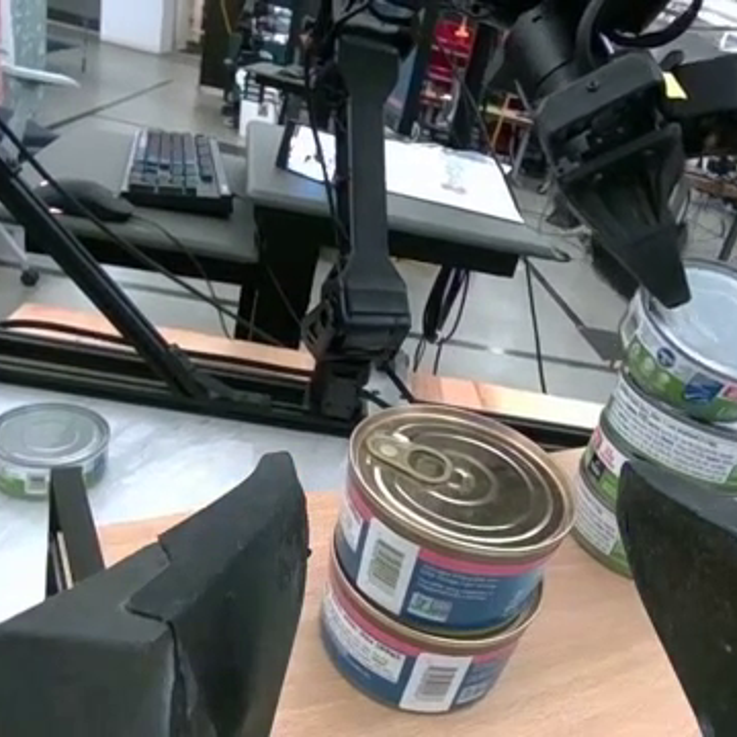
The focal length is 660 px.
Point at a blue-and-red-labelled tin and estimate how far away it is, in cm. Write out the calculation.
Position in the image: (455, 512)
Endpoints: (343, 504), (562, 536)
Size in the image = √((562 − 343)² + (536 − 504)²) = 221 px
Actual size ≈ 7.5 cm
Distance from the camera = focal length × actual size / size in the image = 660 × 7.5 / 221 = 22.4 cm
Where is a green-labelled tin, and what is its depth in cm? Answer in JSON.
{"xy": [719, 351], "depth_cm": 30.9}
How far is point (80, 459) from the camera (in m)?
0.50
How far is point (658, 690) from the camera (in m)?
0.29
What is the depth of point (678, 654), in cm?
8.8
